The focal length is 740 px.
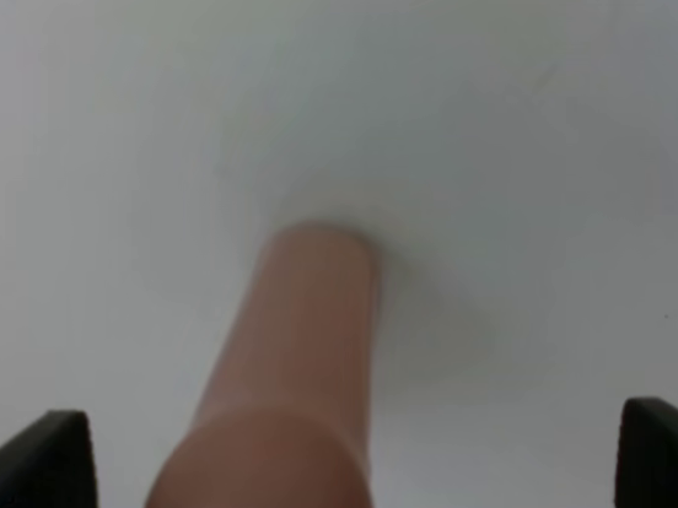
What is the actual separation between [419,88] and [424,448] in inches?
3.93

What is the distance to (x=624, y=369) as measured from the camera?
0.661ft

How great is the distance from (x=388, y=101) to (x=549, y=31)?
0.040 m

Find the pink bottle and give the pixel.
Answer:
(295,379)

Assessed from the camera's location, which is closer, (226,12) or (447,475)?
(226,12)

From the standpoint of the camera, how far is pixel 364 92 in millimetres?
180

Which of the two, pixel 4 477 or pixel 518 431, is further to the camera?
pixel 518 431

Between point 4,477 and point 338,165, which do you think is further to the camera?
point 338,165

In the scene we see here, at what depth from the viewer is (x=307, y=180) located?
186mm

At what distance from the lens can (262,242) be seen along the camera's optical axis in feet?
0.629

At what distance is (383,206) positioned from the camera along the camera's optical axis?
0.188 meters

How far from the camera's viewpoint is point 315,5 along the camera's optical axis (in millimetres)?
175

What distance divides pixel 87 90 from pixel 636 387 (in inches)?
6.38

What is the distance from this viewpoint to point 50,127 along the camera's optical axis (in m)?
0.183

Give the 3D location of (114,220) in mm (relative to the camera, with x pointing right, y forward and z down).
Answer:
(-58, 191, -9)

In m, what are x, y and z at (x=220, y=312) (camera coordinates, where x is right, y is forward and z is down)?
(-0.032, 0.199, 0.016)

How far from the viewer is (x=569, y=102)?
180mm

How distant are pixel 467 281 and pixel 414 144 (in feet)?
0.127
